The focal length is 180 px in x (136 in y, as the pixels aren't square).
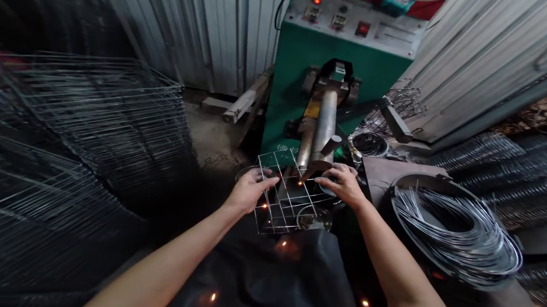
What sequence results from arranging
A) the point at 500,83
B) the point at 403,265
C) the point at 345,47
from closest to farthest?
the point at 403,265 → the point at 345,47 → the point at 500,83

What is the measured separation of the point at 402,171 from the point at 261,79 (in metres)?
0.741

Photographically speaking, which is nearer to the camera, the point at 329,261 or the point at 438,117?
the point at 329,261

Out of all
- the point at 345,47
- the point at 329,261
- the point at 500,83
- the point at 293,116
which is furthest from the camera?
the point at 500,83

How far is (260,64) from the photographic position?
1.108 meters

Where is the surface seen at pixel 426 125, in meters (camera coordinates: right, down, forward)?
(1.322, -0.323, 1.341)

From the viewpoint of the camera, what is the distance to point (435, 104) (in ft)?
3.651

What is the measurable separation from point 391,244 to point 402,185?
1.546 feet

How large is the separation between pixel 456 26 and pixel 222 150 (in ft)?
5.080

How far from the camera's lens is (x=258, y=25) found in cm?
89.7

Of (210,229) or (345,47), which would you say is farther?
(345,47)

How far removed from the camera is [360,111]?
0.569 m

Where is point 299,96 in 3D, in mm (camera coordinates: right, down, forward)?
(83, -249, 574)

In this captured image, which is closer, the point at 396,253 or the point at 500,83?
the point at 396,253

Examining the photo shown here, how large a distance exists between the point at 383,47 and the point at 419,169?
0.715 m

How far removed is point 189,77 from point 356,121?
4.062ft

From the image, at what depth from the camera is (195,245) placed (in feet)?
1.028

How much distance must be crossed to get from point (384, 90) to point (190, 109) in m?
1.432

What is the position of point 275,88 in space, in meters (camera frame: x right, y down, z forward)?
(0.007, -0.278, 0.574)

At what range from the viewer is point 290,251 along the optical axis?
0.501m

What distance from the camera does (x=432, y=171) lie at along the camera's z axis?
0.739m

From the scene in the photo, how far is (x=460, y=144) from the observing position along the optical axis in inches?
44.01

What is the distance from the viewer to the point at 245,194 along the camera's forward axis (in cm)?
34.3
